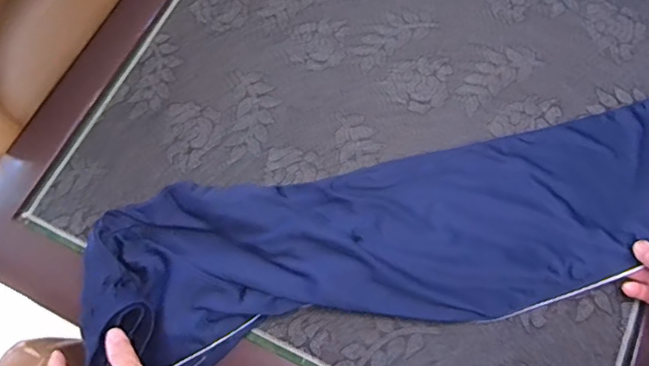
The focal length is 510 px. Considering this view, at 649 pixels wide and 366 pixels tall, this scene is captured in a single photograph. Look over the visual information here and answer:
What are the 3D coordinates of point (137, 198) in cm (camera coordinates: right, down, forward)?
(-25.8, 2.2, 71.2)

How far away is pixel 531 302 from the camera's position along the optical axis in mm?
625

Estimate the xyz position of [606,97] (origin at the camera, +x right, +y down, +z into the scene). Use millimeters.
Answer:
(408, -123, 726)

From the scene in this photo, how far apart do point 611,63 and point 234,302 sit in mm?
637

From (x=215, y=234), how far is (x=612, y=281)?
511mm

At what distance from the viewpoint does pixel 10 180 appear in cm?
76.2

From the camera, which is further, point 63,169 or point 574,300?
point 63,169

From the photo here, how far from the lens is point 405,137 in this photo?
72.7 centimetres

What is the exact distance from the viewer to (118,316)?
0.608 meters

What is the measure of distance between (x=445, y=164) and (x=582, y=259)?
0.688ft

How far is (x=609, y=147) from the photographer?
2.258 ft

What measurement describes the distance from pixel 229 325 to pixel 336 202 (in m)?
0.206

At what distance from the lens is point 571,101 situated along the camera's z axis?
0.724 meters

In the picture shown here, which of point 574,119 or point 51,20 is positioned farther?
point 51,20

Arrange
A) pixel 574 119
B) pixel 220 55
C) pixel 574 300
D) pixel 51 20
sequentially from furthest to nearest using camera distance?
pixel 51 20, pixel 220 55, pixel 574 119, pixel 574 300

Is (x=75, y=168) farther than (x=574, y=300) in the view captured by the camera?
Yes

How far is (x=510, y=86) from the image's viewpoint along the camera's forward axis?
0.741 m

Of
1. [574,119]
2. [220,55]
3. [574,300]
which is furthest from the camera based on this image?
[220,55]

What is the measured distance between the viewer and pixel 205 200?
0.658 metres

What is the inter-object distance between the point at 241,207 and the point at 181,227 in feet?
0.314

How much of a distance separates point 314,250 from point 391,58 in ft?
1.065

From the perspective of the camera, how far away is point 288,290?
627mm

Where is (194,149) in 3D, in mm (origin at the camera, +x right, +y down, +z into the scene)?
(-186, -48, 736)
